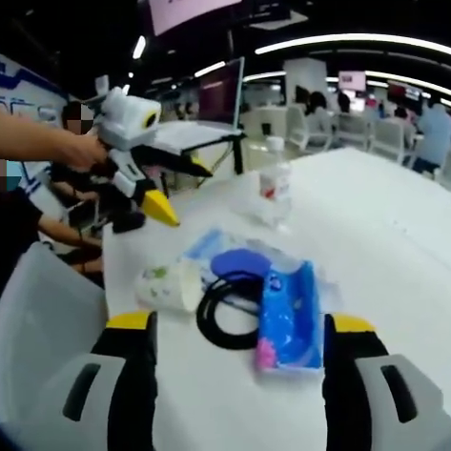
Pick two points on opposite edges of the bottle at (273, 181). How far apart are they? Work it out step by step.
Real span ≈ 5.6 cm
Endpoints: (259, 182), (289, 181)
Apparent span = √((289 − 259)² + (182 − 181)²) = 30 px
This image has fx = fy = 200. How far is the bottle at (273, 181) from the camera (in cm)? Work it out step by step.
Depth = focal length × real span ÷ apparent span = 200 × 5.6 ÷ 30 = 37.3 cm
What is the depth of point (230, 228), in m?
0.426
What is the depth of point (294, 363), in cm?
16.5
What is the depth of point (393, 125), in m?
1.567
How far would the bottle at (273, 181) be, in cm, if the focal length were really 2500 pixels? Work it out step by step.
Depth = focal length × real span ÷ apparent span = 2500 × 5.6 ÷ 30 = 466.7 cm
